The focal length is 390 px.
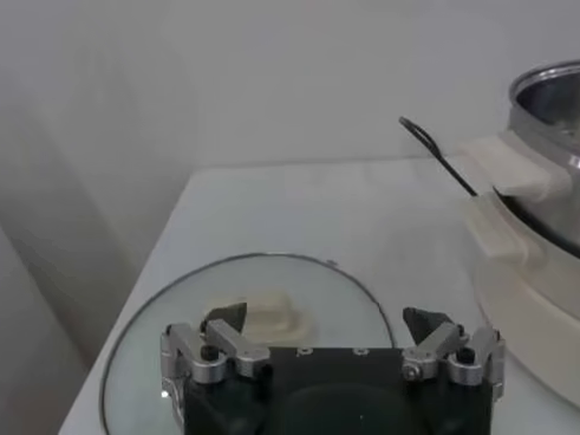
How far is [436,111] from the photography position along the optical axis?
2.138ft

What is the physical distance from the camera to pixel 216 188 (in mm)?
652

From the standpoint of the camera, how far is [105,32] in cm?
59.1

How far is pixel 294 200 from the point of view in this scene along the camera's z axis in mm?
608

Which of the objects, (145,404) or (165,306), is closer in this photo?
(145,404)

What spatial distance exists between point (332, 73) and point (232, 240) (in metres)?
0.311

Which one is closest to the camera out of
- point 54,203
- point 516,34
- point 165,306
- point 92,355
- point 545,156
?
point 545,156

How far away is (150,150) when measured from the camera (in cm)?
69.5

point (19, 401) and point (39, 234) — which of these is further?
point (39, 234)

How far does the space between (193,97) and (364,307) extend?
0.440 metres

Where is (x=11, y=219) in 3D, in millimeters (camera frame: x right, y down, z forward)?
(-550, 4, 783)

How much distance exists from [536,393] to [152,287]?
1.345ft

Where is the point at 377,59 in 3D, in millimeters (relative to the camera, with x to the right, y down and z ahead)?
(138, -248, 606)

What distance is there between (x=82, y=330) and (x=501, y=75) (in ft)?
3.446

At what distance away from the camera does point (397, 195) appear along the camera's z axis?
60.3cm

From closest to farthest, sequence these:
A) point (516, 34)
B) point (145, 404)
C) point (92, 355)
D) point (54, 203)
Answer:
point (145, 404), point (516, 34), point (54, 203), point (92, 355)

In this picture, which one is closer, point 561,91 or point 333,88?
point 561,91

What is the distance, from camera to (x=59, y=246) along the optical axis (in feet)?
2.687

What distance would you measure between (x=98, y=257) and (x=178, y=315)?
49.5 centimetres

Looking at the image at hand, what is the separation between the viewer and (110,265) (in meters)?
0.844

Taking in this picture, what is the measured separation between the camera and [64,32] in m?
0.592

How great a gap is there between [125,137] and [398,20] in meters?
0.486

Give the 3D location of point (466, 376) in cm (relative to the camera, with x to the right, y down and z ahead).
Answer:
(6.7, 6.0, 14.4)
